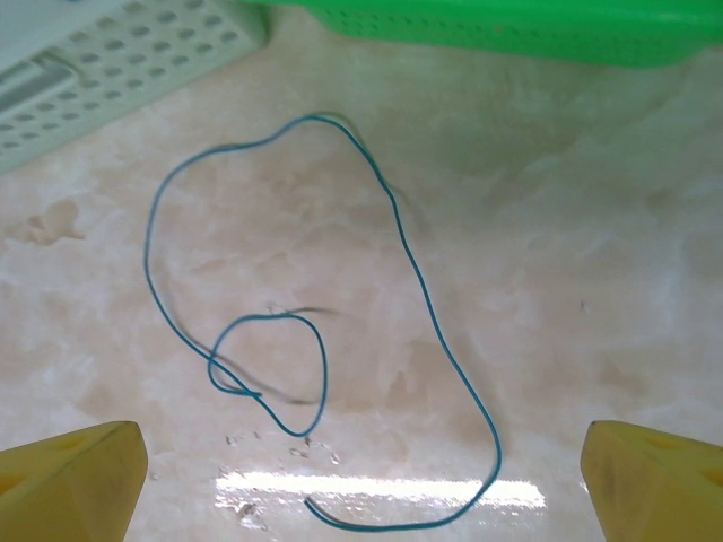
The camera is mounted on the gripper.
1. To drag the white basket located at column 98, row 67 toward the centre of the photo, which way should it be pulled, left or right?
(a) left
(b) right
b
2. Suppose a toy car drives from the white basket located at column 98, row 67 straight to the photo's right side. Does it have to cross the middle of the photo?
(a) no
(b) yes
b
